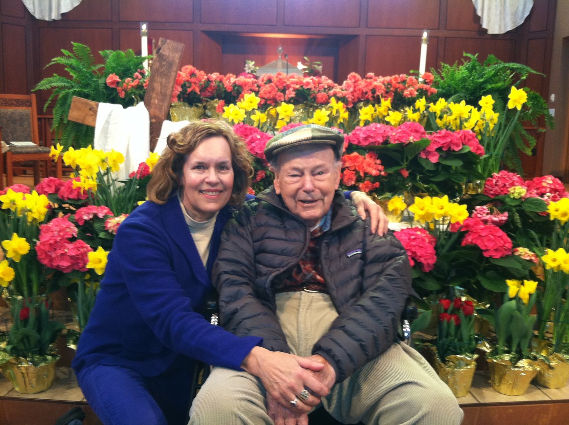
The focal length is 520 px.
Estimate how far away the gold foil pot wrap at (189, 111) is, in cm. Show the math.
Endpoints: (169, 111), (204, 111)
Actual size: about 19.7 cm
Apparent size = 204 - 169 = 35 px
Depth = focal length * actual size / apparent size = 520 * 19.7 / 35 = 292.7 cm
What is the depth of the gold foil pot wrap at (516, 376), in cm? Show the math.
Endpoints: (488, 367), (539, 367)
Actual size: about 17.6 cm
Apparent size = 539 - 488 = 51 px
Depth = focal length * actual size / apparent size = 520 * 17.6 / 51 = 179.5 cm
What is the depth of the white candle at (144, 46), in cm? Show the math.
Endpoints: (144, 22), (145, 69)
Actual size: about 29.0 cm
Apparent size = sqrt((145 - 144)^2 + (69 - 22)^2) = 47 px
Depth = focal length * actual size / apparent size = 520 * 29.0 / 47 = 320.9 cm
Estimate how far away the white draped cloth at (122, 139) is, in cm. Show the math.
Endpoints: (120, 105), (120, 180)
Actual size: about 37.1 cm
Apparent size = 180 - 105 = 75 px
Depth = focal length * actual size / apparent size = 520 * 37.1 / 75 = 257.2 cm
